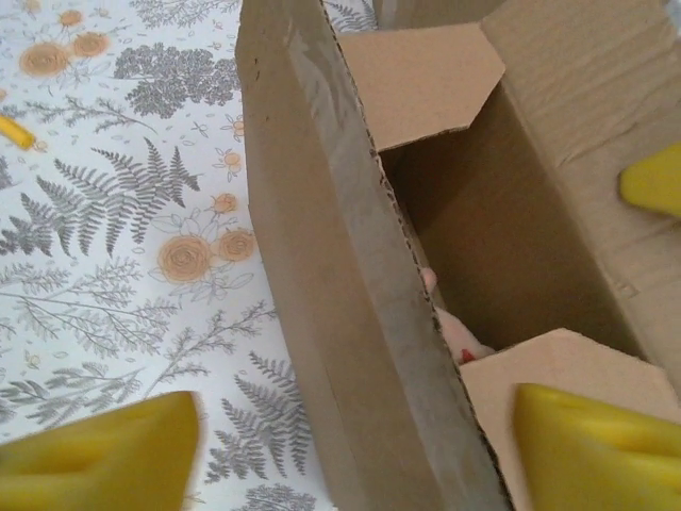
How much distance separates the camera from the spot at pixel <181, 218>? Measure in cm. No need to be exact.
34
Is the spot at pixel <561, 292> more distant from the camera than 10 cm? Answer yes or no.
Yes.
which one closer to camera, the spot at pixel <614, 376> or the spot at pixel <223, 362>?
spot at pixel <614, 376>
Which has more distance from the camera: the spot at pixel <276, 369> or the spot at pixel <421, 43>?
spot at pixel <276, 369>
What's the depth of the spot at pixel <70, 314> in this frame? Measure in cm. No need to be exact.
30
